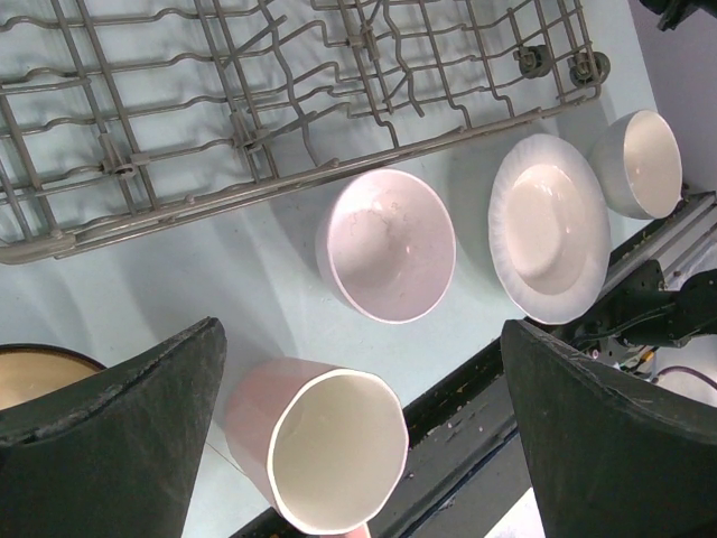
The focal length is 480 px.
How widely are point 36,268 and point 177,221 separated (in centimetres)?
8.3

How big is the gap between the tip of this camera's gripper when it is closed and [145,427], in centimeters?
6.9

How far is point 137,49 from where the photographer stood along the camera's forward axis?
30.8 centimetres

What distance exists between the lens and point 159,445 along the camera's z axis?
0.103 m

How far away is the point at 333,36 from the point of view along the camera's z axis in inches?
14.97

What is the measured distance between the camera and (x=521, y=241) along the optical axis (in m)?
0.478

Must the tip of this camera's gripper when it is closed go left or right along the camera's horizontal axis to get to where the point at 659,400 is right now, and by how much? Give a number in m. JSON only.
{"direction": "right", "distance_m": 0.052}

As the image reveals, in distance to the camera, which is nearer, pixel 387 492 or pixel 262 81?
pixel 387 492

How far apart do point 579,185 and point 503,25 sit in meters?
0.181

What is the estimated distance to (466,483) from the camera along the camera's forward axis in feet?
1.406

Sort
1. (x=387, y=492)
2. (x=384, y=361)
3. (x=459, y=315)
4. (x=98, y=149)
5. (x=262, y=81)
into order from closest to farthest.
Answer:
(x=387, y=492)
(x=98, y=149)
(x=262, y=81)
(x=384, y=361)
(x=459, y=315)

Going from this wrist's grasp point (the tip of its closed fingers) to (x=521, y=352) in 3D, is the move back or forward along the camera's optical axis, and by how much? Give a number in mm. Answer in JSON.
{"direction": "back", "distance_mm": 22}

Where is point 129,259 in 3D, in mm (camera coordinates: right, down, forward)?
(-143, -6, 302)

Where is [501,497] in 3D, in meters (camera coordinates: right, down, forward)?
(0.135, 0.215, 0.448)

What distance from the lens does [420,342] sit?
41.9 centimetres

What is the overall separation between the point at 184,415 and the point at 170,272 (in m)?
0.215

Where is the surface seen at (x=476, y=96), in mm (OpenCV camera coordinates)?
(113, -163, 455)

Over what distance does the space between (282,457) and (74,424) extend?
25.5 cm

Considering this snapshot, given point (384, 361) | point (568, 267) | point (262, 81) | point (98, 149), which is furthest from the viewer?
point (568, 267)

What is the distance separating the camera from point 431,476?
41.1cm

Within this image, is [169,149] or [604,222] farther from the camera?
[604,222]

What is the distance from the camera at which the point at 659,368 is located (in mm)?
610

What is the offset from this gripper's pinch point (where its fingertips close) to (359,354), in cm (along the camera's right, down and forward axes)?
(0.0, 5.0, 23.6)

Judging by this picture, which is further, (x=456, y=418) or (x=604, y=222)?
(x=604, y=222)

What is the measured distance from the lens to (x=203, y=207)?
287mm

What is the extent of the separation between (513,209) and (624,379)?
39.8cm

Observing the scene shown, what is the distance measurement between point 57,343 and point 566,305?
0.425m
